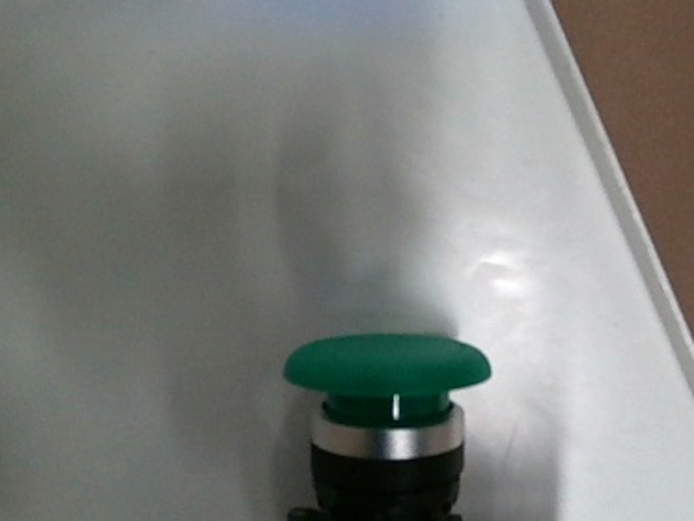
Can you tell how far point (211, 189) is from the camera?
15.6 cm
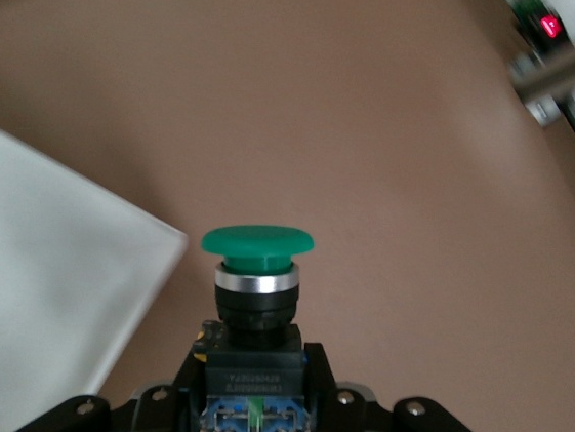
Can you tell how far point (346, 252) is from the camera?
42.4 cm
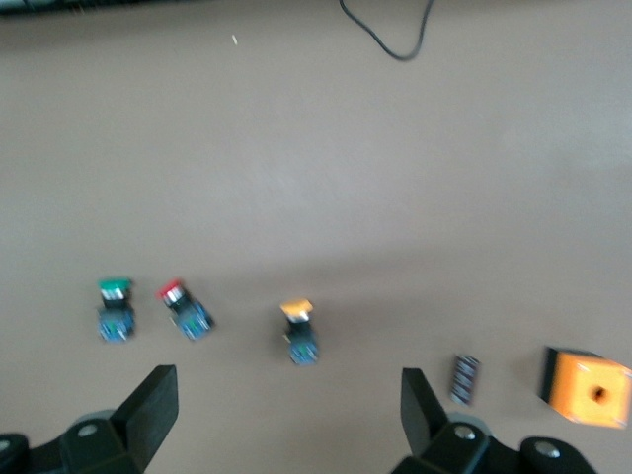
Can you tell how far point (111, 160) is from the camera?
51.2 cm
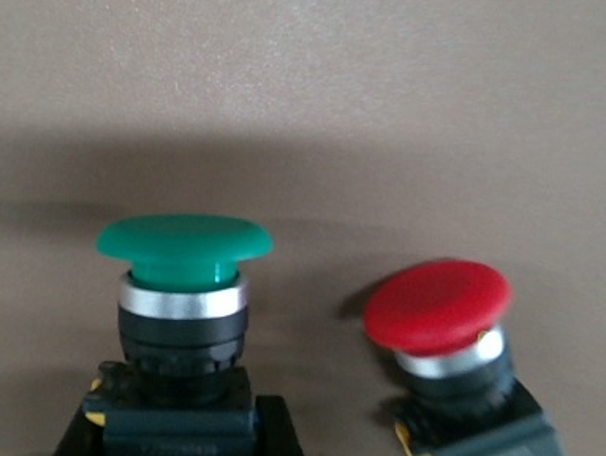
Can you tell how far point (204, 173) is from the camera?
17.5 cm
